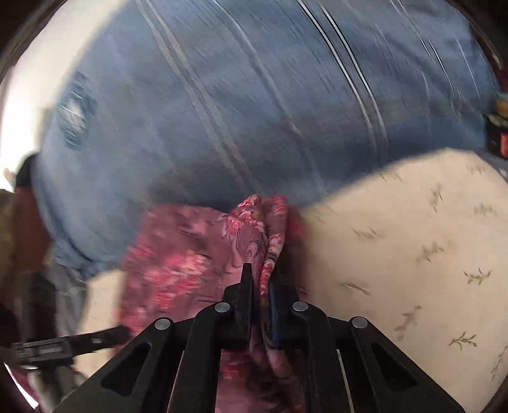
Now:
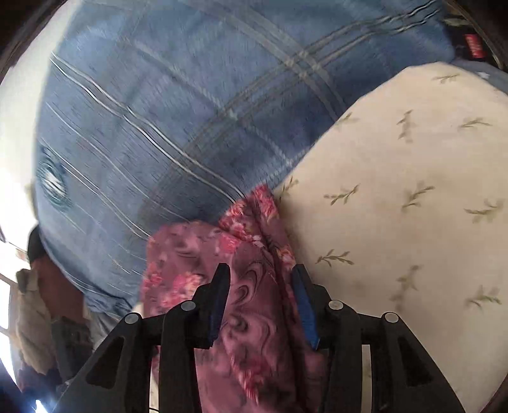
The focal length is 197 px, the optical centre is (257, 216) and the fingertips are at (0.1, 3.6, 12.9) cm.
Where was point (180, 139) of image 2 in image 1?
[236, 129]
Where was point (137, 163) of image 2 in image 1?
[178, 133]
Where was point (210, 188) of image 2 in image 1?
[238, 185]
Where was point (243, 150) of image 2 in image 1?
[286, 163]
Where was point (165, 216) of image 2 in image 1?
[178, 196]
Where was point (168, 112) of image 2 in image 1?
[235, 98]
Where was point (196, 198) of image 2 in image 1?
[219, 190]
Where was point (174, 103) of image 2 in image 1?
[245, 93]
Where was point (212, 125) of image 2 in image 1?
[271, 130]
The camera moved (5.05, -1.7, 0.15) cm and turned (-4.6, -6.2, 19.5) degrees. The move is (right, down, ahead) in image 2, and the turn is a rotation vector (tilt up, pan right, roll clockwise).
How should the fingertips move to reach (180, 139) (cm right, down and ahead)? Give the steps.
Match in image 1: (236, 129)
Lens distortion: too large to triangulate
Estimated depth ≈ 20.3 cm
Right of the camera ≈ -8.9 cm
Down from the camera ≈ -9.0 cm
From the fingertips = (right, down, depth) - fingertips = (-8.9, -9.0, 20.3) - (0.1, 3.6, 12.9) = (-9.0, -12.6, 7.4) cm
Between the fingers? no
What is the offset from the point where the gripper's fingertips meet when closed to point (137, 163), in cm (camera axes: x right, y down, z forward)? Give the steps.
Match in image 1: (178, 133)
Lens distortion: too large to triangulate
Estimated depth ≈ 22.2 cm
Right of the camera ≈ -16.1 cm
Down from the camera ≈ -7.2 cm
From the fingertips = (right, down, depth) - fingertips = (-16.1, -7.2, 22.2) - (0.1, 3.6, 12.9) = (-16.2, -10.8, 9.3) cm
Between the fingers? no
